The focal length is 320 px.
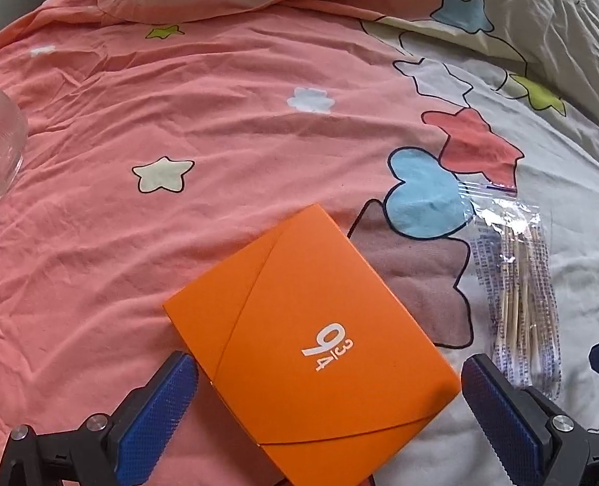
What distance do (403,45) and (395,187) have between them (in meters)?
0.165

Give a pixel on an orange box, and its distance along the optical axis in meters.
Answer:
[312, 354], 0.109 meters

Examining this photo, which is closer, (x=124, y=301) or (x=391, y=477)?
(x=391, y=477)

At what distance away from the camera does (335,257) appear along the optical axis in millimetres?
125

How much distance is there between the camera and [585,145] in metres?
0.212

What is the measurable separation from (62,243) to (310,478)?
16.3cm

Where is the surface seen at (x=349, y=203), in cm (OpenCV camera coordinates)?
(2.5, -2.0, 16.0)

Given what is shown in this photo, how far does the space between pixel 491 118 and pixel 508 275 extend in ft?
0.449

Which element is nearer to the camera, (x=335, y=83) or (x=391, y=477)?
(x=391, y=477)

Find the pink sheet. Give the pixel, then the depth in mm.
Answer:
(184, 115), 173 mm

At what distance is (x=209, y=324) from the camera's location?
0.365 ft

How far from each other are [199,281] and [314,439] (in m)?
0.072

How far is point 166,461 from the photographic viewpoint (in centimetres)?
10.5

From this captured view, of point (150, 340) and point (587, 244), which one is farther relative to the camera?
point (587, 244)

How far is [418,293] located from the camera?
144mm

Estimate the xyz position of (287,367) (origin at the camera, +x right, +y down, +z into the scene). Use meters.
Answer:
(-0.005, 0.043, 0.107)

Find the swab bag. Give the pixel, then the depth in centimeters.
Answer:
(519, 282), 14.0 centimeters

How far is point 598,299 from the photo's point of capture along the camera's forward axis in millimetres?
148

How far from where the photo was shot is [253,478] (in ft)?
0.345

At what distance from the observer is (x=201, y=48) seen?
7.79 inches
